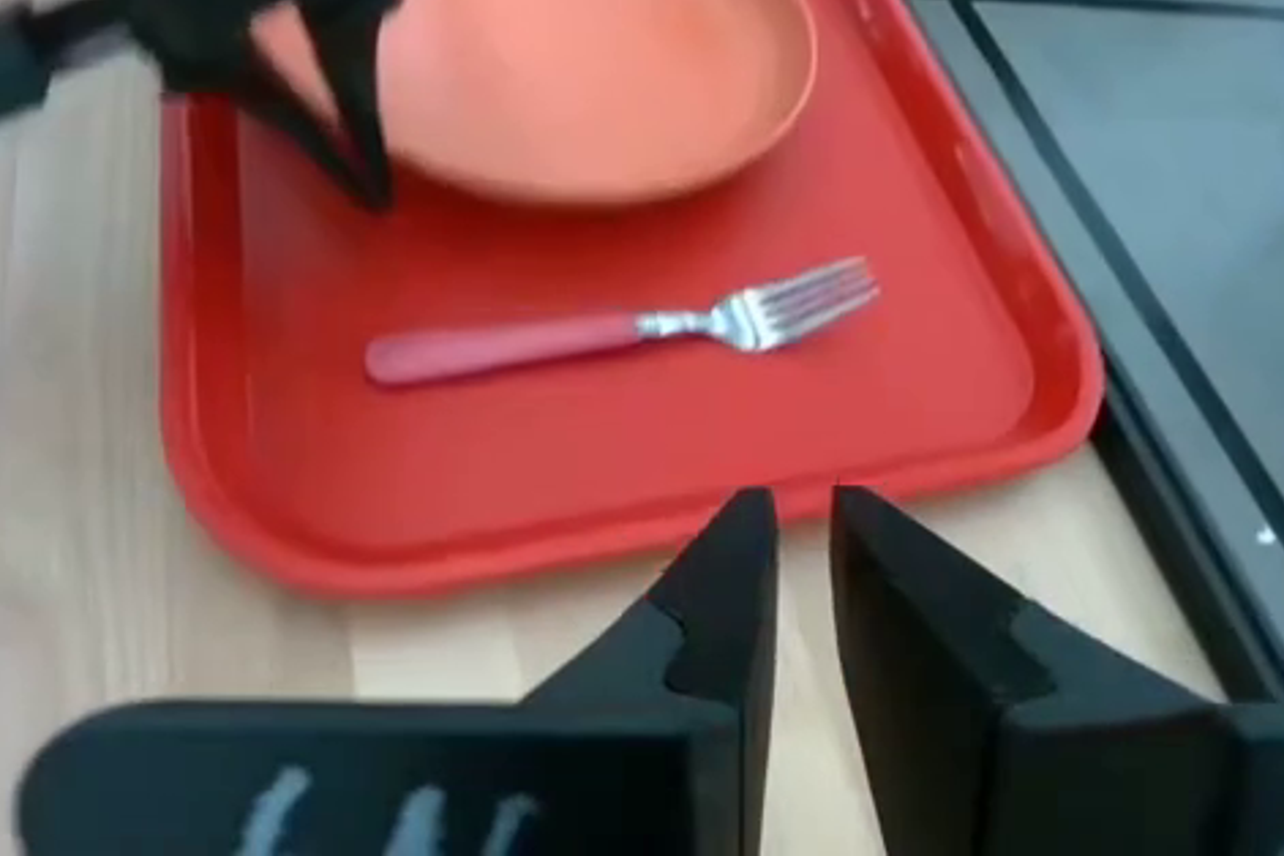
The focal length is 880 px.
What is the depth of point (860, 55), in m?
0.472
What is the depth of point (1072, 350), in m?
0.371
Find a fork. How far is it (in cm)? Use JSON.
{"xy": [767, 314], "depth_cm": 35.5}
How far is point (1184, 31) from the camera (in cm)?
235.8
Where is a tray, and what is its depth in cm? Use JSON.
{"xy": [426, 489], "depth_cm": 28.7}
